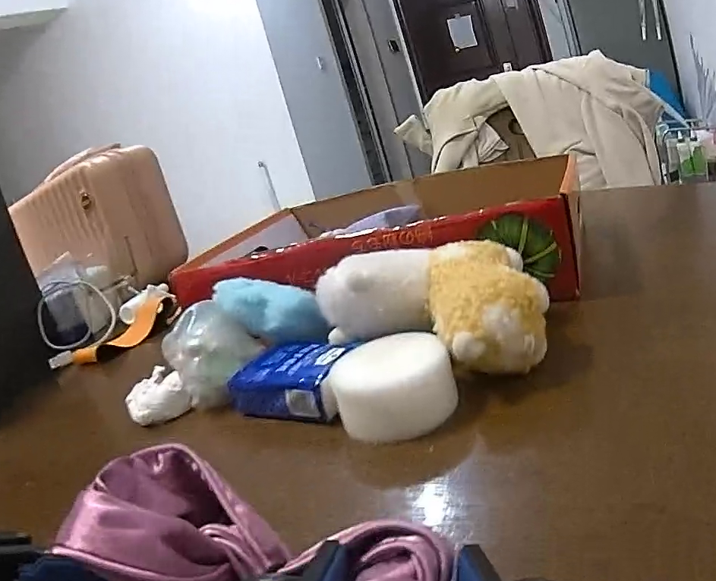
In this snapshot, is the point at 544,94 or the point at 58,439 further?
the point at 544,94

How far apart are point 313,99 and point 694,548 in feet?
10.944

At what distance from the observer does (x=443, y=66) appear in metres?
4.639

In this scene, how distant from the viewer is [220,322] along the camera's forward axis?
35.2 centimetres

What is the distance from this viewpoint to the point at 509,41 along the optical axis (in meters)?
4.345

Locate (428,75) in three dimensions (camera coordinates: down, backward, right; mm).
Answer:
(-1926, -4712, 572)

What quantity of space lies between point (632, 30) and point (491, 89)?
1.991m

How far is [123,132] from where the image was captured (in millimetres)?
3335

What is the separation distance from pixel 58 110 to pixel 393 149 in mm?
2493

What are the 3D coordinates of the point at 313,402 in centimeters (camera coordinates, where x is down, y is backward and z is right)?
(5.8, -28.9, -2.3)

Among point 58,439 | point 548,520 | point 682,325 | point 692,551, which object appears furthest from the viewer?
point 58,439

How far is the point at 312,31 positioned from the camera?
3299 mm

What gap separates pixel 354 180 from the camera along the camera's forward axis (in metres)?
3.590

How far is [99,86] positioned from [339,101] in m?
1.566

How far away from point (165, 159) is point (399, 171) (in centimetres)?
181.7

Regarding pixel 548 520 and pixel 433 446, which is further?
pixel 433 446

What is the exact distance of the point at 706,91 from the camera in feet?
6.188

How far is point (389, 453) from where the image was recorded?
249mm

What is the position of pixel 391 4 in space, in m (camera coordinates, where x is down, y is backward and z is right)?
(-2.578, -4.551, 0.236)

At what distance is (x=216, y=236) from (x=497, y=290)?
10.726 feet

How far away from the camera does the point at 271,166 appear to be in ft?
10.129

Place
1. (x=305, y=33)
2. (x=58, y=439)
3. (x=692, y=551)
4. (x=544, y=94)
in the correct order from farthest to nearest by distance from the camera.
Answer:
(x=305, y=33), (x=544, y=94), (x=58, y=439), (x=692, y=551)

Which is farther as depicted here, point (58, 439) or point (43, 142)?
point (43, 142)
